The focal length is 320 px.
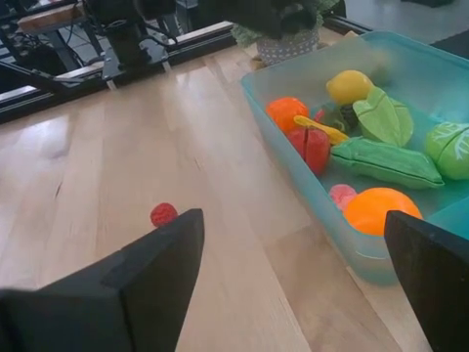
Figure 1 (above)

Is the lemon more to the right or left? right
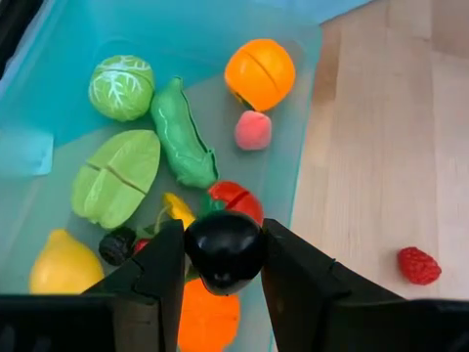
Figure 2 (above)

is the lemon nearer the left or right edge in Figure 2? left
